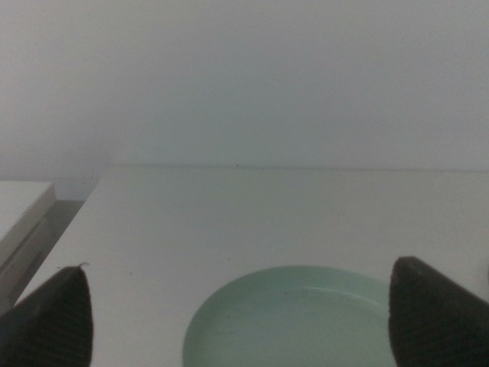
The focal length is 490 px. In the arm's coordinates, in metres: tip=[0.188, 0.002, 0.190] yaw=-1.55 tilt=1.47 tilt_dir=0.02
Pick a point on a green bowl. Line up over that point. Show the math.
Green bowl: pixel (295, 323)
Where the gripper would land: below the image
Gap right in the image ≈ 0.056 m
Gap up in the image ≈ 0.194 m
Image right, in the arm's axes = (cos(yaw), sin(yaw)) = (cos(-1.55), sin(-1.55)) = (0.021, -1.000)
Image up, in the arm's axes = (-sin(yaw), cos(yaw)) = (1.000, 0.021)
Move = gap right * image right + gap up * image up = 0.056 * (0.021, -1.000) + 0.194 * (1.000, 0.021) = (0.195, -0.052) m
Goal = tip + move = (0.188, 0.002) + (0.195, -0.052) = (0.383, -0.050) m
Distance to move = sqrt(0.195^2 + (-0.052)^2) = 0.202 m
Lined up already (within 0.02 m)? 0.202 >= 0.02, so no
